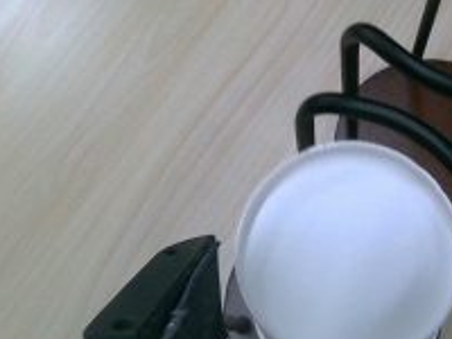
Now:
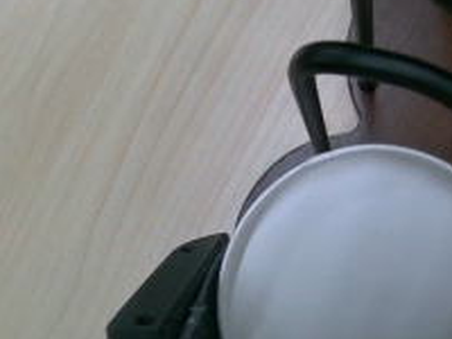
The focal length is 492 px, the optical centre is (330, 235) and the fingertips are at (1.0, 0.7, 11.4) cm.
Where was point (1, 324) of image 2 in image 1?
out of view
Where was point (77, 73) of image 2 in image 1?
[108, 143]
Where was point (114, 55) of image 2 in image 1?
[141, 131]
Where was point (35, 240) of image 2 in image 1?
[45, 280]
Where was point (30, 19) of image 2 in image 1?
[75, 99]
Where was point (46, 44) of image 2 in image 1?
[85, 119]
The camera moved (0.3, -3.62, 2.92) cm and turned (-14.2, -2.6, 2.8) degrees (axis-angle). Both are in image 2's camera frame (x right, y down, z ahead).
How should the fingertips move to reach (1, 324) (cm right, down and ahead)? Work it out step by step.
Match in image 1: out of view, so can't triangulate
Depth by eye ≈ 23.3 cm
Right of the camera ≈ -15.8 cm
Down from the camera ≈ 4.2 cm
From the fingertips = (right, down, depth) − fingertips = (-15.8, 4.2, 23.3) − (1.0, 0.7, 11.4) = (-16.8, 3.5, 11.9) cm
Between the fingers? no
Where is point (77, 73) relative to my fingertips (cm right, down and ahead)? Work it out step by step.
Match in image 1: (108, 143)
Lens distortion: small
Corrected for the turn = (108, 143) rotated by (14.2, 2.6, -2.8) degrees = (111, 23)
Disparity in y = 23 − 73 = -50 px
Pixels from centre = 23 − 235 = -212 px
Depth = (focal length × move down − pixels from centre × move ahead) ÷ disparity = (492 × (-3.62) − (-212) × 2.92) ÷ (-50) = (-1781.04 − (-619.04)) ÷ (-50) = -1162 ÷ (-50) = 23.2 cm
Right of the camera = (x − centre x) × depth ÷ focal length = (77 − 330) × 23.2 ÷ 492 = -11.9 cm
Down from the camera = (y − centre y) × depth ÷ focal length = (73 − 235) × 23.2 ÷ 492 = -7.6 cm
From the fingertips = (right, down, depth) − fingertips = (-11.9, -7.6, 23.2) − (1.0, 0.7, 11.4) = (-12.9, -8.3, 11.8) cm
Between the fingers? no
